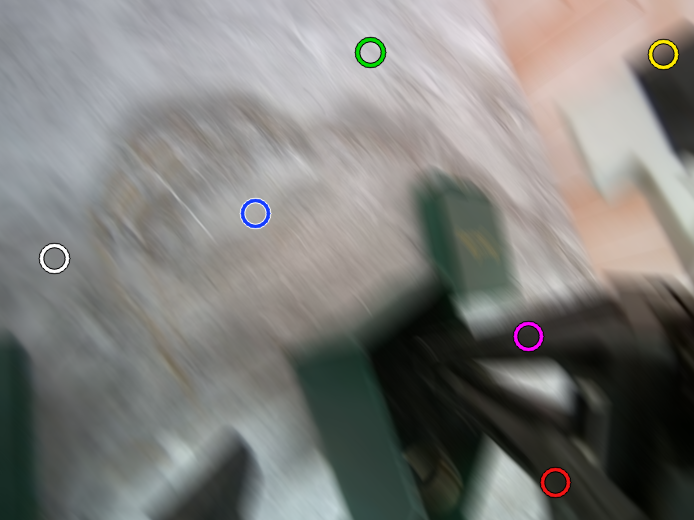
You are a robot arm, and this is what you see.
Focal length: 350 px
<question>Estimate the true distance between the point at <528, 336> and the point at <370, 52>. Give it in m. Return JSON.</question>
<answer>{"estimate_m": 0.243}</answer>
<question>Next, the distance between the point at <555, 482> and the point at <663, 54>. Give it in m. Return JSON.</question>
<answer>{"estimate_m": 0.107}</answer>
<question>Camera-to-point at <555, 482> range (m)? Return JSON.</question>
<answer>{"estimate_m": 0.079}</answer>
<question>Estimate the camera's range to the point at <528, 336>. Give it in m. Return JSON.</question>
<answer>{"estimate_m": 0.120}</answer>
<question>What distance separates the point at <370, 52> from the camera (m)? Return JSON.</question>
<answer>{"estimate_m": 0.276}</answer>
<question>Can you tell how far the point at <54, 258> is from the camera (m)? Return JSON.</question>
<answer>{"estimate_m": 0.139}</answer>
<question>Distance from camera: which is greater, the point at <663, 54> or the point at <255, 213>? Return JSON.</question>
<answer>{"estimate": "point at <255, 213>"}</answer>
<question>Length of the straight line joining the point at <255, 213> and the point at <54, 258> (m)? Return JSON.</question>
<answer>{"estimate_m": 0.077}</answer>
